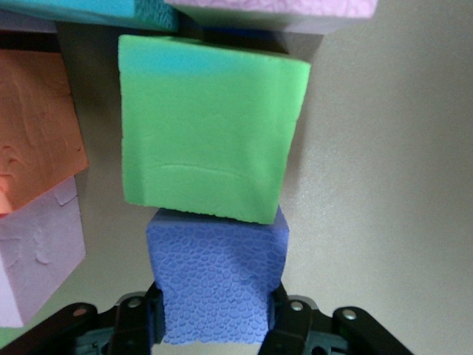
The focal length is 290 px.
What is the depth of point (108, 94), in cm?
15.0
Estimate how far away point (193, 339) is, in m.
0.131
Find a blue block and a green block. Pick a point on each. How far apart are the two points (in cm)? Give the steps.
Blue block: pixel (217, 266), depth: about 12.0 cm
Green block: pixel (211, 112), depth: about 9.3 cm
Difference in the image plane: about 5.8 cm
Depth difference = 12.0 - 9.3 = 2.7 cm
Straight-line distance = sqrt(difference in the image plane^2 + depth difference^2) = sqrt(5.8^2 + 2.7^2) = 6.4 cm
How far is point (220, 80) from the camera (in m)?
0.089
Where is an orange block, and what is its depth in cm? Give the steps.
Position in the image: (41, 146)
Edges: (43, 52), (43, 192)
Span in pixels = 192 - 52 = 140 px
Physical span: about 6.4 cm
Depth = focal length * physical span / span in pixels = 290 * 6.4 / 140 = 13.3 cm
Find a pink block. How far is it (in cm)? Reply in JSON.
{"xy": [41, 239], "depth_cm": 14.7}
